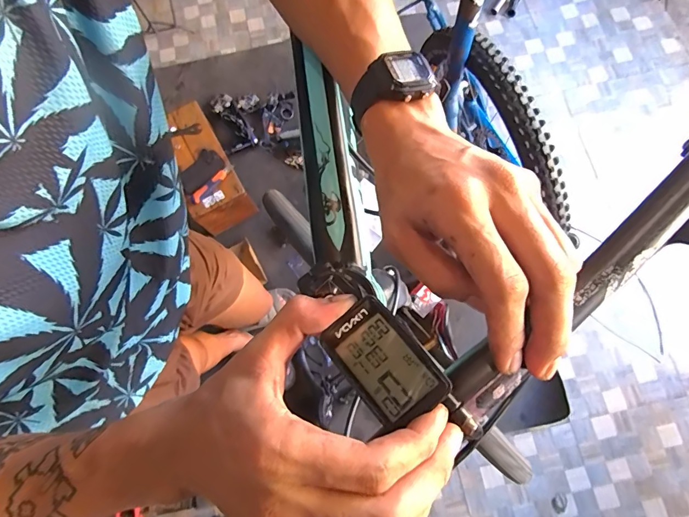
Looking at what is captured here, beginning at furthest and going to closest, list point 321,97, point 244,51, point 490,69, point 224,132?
point 244,51
point 224,132
point 490,69
point 321,97

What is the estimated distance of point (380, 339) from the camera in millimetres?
208

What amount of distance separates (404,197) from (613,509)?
156.2 cm

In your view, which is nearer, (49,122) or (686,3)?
(49,122)

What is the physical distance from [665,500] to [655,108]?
147.8 cm

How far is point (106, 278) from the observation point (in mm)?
320

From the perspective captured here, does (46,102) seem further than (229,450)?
Yes

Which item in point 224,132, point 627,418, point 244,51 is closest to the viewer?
point 627,418

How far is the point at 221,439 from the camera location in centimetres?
19.2

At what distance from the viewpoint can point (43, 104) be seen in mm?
236

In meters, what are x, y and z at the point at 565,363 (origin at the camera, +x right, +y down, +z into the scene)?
(0.767, 0.365, 1.374)

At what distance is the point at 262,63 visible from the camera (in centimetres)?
172.9

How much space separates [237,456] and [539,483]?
145.0 cm

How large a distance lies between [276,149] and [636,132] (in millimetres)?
1536

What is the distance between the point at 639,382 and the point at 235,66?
1995 mm

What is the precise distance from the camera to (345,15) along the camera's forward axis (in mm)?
279

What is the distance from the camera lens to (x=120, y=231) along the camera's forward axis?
0.33 m

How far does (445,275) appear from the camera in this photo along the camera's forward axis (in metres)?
0.22

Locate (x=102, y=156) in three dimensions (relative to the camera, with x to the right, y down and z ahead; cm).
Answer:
(-17.5, -7.4, 28.6)

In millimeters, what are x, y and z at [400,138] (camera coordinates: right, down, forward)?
(35, -75, 246)

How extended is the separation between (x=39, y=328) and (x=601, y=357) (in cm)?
158.9

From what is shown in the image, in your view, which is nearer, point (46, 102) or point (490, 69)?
point (46, 102)

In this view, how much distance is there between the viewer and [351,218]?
0.987 feet
